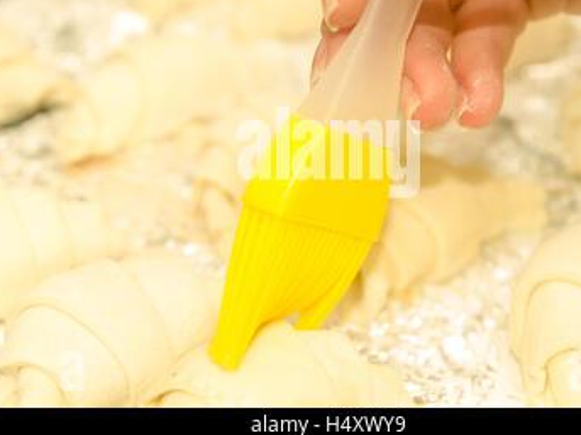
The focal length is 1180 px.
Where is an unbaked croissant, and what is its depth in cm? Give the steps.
Location: (407, 224)
Edge pixels: (200, 214), (539, 227)
Size in the image = sqrt((539 - 200)**2 + (227 - 214)**2) = 339 px
True size ~ 9.9 cm
Depth = focal length * true size / size in the image = 1180 * 9.9 / 339 = 34.5 cm
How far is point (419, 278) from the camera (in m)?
0.34
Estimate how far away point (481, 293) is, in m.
0.34
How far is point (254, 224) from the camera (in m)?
0.28
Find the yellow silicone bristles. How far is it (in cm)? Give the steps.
Location: (300, 232)
Edge pixels: (227, 368), (353, 136)
Size in the image = sqrt((353 - 227)**2 + (368 - 136)**2) = 264 px
True size ~ 6.3 cm
Depth = focal length * true size / size in the image = 1180 * 6.3 / 264 = 28.2 cm
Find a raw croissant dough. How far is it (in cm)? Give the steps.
Location: (285, 376)
Edge pixels: (163, 386), (397, 373)
Size in the image = sqrt((397 - 163)**2 + (386 - 373)**2) = 234 px
True size ~ 5.6 cm
Depth = focal length * true size / size in the image = 1180 * 5.6 / 234 = 28.2 cm
